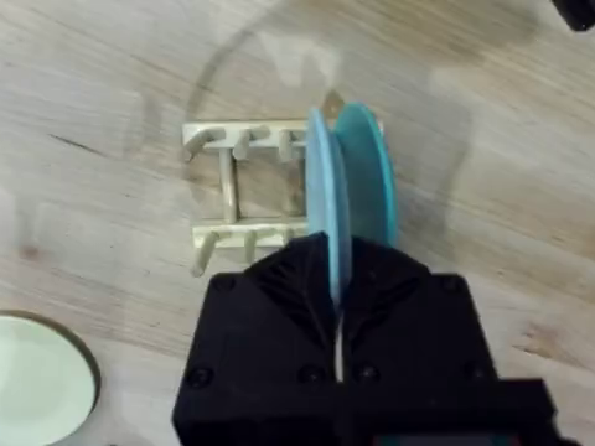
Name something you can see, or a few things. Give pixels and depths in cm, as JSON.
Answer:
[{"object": "darker teal plate", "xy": [368, 175], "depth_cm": 21.8}]

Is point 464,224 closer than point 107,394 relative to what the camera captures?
Yes

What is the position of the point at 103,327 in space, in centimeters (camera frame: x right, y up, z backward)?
(-14.1, -7.7, -34.5)

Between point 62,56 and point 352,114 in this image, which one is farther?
point 62,56

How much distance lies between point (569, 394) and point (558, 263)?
0.129m

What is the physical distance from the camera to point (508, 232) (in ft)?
1.071

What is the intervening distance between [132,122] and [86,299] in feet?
0.437

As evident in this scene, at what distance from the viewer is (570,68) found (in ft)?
0.949

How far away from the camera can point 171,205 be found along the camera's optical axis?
316 mm

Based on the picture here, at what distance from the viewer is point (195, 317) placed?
344 mm

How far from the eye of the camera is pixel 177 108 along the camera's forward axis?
0.295m

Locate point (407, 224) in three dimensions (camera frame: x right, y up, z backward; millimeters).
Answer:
(80, -1, -323)

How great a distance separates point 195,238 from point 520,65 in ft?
0.813

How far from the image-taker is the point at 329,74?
289 mm

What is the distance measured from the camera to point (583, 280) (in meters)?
0.341

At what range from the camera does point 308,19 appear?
279 mm

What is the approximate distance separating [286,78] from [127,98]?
0.101 metres

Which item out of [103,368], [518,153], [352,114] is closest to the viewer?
[352,114]
